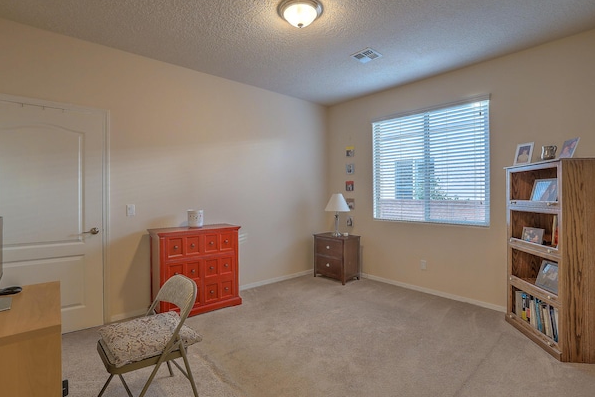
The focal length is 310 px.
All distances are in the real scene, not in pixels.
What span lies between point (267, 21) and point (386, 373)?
2.95 metres

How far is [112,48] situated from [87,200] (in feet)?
5.13

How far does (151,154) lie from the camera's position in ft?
11.4

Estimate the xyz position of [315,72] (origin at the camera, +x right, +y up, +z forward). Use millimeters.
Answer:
(218, 1538, 3815)

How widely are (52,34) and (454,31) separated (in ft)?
12.1

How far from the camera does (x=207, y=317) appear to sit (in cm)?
329

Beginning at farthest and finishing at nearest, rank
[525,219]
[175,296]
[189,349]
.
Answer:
[525,219] > [189,349] > [175,296]

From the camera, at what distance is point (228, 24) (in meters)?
2.72

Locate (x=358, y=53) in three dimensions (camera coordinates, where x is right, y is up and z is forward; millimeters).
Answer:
(640, 1526, 3293)

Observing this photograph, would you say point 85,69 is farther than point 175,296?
Yes

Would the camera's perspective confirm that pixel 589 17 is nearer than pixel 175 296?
No

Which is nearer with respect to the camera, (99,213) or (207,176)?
(99,213)

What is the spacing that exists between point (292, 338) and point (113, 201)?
7.35ft

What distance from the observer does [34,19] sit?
2.63 m

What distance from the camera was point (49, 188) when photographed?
2.85 metres

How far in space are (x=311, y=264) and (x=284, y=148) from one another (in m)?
1.93

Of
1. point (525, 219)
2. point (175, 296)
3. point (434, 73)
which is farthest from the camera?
point (434, 73)

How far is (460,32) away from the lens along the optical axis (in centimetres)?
287

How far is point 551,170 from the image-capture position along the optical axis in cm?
292

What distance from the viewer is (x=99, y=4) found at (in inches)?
95.6

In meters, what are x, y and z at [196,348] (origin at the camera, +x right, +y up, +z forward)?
(-0.85, -1.26, 2.65)

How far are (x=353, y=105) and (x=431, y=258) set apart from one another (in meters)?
2.54

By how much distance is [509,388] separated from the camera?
211cm
